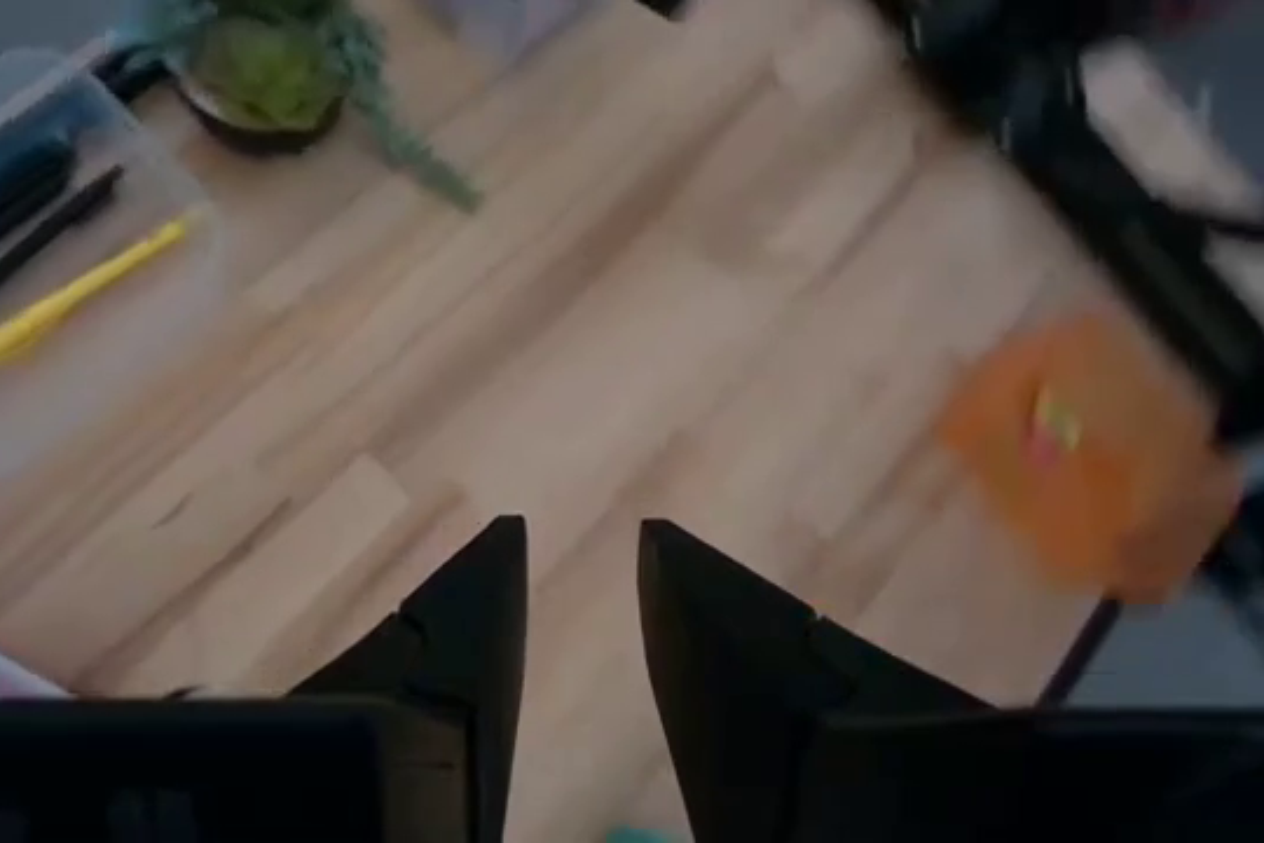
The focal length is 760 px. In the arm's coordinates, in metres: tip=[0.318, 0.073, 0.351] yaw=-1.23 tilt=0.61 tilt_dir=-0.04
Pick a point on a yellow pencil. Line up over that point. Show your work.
Yellow pencil: pixel (26, 329)
Going straight down, the gripper lands at: (388, 582)
Offset right in the picture ≈ -0.204 m
Offset up in the picture ≈ 0.135 m
Picture right, in the arm's axes = (cos(yaw), sin(yaw)) = (cos(-1.23), sin(-1.23)) = (0.334, -0.942)
Picture up, in the arm's axes = (-sin(yaw), cos(yaw)) = (0.942, 0.334)
Move = offset right * picture right + offset up * picture up = -0.204 * (0.334, -0.942) + 0.135 * (0.942, 0.334) = (0.059, 0.237) m
New position = tip + move = (0.318, 0.073) + (0.059, 0.237) = (0.377, 0.310) m
Distance to move = sqrt(0.059^2 + 0.237^2) = 0.244 m
Already lined up (within 0.02 m)? 0.244 >= 0.02, so no
